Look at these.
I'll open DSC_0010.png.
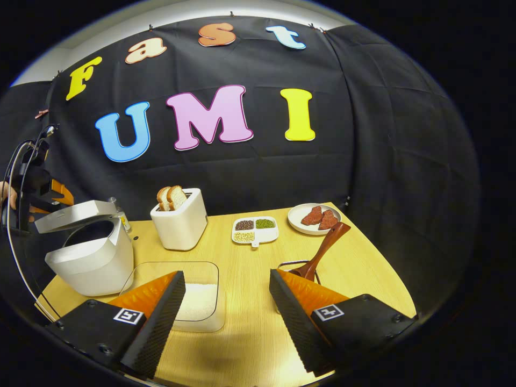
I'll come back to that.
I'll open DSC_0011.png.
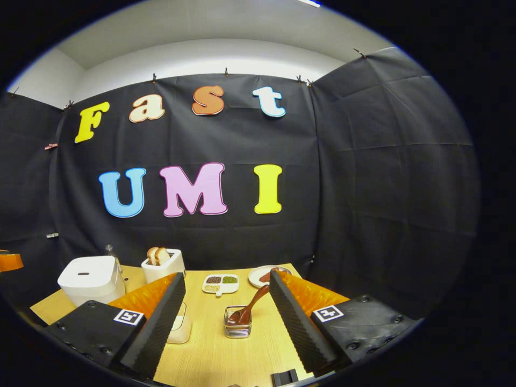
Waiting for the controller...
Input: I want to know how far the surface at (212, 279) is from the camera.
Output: Roughly 689 mm.
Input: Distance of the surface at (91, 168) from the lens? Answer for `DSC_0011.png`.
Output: Depth: 646 mm.
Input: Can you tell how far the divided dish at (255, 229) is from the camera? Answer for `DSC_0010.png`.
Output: The camera is 593 mm from the divided dish at (255, 229).
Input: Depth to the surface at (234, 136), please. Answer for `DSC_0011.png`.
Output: Depth: 962 mm.
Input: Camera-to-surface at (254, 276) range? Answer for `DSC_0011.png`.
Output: Close to 730 mm.
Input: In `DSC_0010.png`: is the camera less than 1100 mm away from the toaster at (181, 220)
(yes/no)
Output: yes
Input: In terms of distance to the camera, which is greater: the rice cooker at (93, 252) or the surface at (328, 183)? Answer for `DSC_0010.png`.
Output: It's the surface at (328, 183).
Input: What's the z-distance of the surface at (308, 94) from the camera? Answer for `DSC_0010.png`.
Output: Roughly 725 mm.
